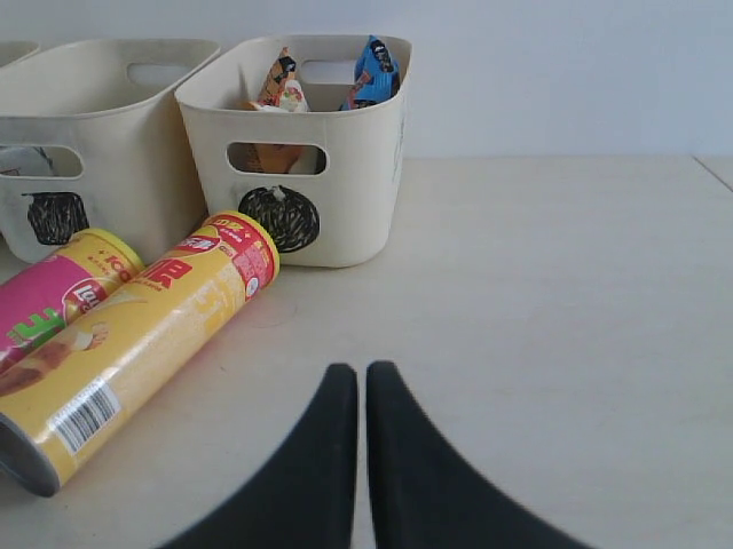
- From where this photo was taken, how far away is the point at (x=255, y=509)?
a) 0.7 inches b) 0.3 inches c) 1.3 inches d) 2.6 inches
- d)
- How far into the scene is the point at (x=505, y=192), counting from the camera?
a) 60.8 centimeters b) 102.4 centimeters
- a)
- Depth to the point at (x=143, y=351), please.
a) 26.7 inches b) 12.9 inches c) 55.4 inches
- b)
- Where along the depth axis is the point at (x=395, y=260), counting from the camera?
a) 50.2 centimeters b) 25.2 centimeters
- a)
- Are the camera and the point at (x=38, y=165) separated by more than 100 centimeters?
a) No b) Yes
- a)
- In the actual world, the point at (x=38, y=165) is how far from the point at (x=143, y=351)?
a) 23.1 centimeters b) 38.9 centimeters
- a)
